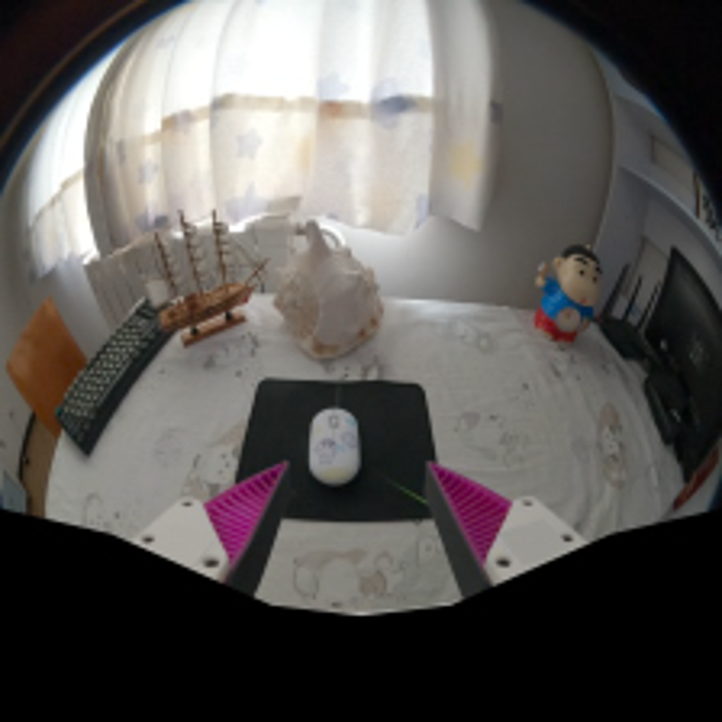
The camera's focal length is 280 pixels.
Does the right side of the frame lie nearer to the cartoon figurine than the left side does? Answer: yes
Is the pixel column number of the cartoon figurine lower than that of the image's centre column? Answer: no
